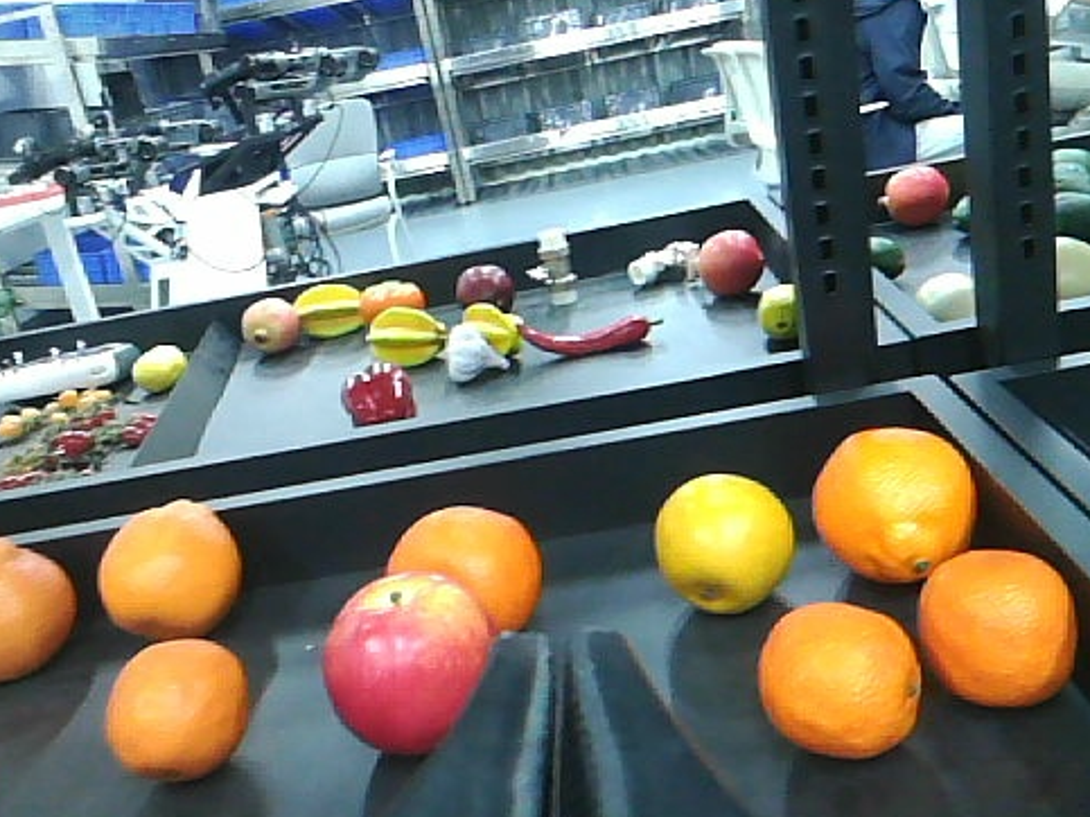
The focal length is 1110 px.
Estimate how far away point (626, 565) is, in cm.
78.0
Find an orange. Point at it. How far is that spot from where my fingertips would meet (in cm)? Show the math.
Where the fingertips would meet: at (553, 717), depth: about 12.0 cm
Orange: at (998, 612), depth: about 52.9 cm
Forward = object depth - fingertip depth = 52.9 - 12.0 = 40.9 cm
Right of the fingertips: about 21.0 cm
Down from the fingertips: about 5.2 cm
Distance = sqrt(forward^2 + right^2 + down^2) = sqrt(40.9^2 + 21.0^2 + 5.2^2) = 46.3 cm
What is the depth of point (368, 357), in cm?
141.4
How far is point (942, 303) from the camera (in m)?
0.977
